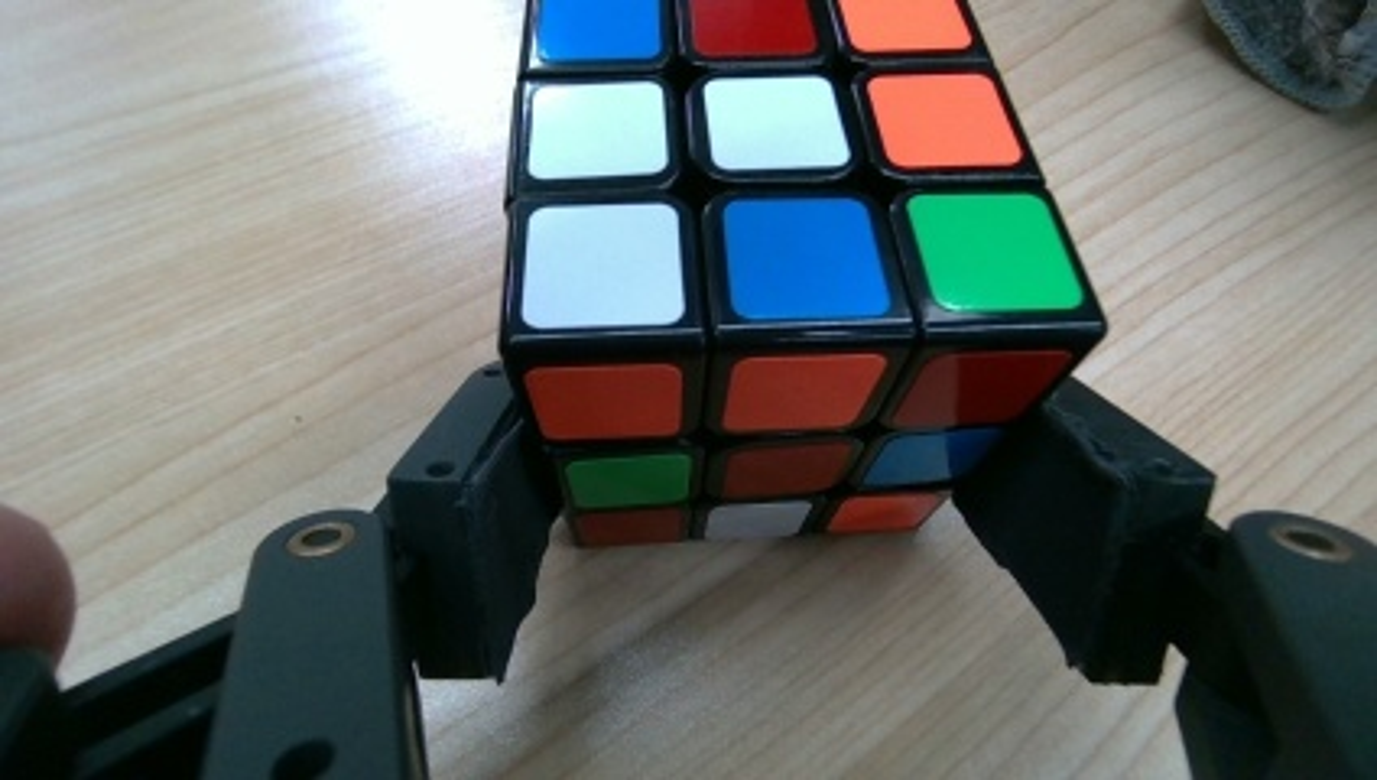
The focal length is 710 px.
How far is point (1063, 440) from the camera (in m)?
0.071
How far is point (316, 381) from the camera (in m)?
0.124
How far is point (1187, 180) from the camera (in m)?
0.152
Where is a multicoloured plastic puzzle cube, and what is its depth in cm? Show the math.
Position in the image: (800, 307)
Endpoints: (508, 273), (1083, 273)
Size in the image = 1083 - 508 = 575 px
True size: about 5.1 cm
Distance = focal length * true size / size in the image = 710 * 5.1 / 575 = 6.3 cm
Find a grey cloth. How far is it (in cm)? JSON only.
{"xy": [1303, 40], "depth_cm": 15.7}
